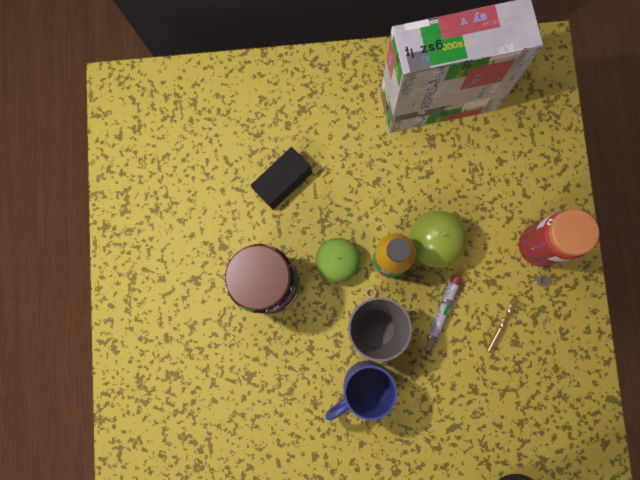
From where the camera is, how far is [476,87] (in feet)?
2.573

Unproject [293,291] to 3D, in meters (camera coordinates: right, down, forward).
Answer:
(-0.035, 0.068, 0.781)

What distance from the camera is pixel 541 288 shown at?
868mm

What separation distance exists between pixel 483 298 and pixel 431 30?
1.288ft

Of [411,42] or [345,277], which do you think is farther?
[345,277]

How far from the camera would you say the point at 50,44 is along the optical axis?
1.769m

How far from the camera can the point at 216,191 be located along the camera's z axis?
0.907 m

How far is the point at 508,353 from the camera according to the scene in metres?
0.858

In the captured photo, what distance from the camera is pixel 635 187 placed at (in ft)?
5.386

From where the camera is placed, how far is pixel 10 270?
168.2 centimetres

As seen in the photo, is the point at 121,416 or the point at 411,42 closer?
the point at 411,42

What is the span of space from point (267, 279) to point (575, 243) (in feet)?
1.269

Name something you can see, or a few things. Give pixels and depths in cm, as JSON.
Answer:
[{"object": "jar", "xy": [262, 279], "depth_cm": 73.7}, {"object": "bottle", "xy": [394, 255], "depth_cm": 74.6}]

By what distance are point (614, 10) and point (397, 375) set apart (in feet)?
4.672

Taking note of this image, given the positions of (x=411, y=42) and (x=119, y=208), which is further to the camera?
(x=119, y=208)

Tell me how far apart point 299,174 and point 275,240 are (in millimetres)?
109

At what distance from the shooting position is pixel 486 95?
825 millimetres

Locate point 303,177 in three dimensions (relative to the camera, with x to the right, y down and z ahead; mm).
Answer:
(-25, -94, 882)
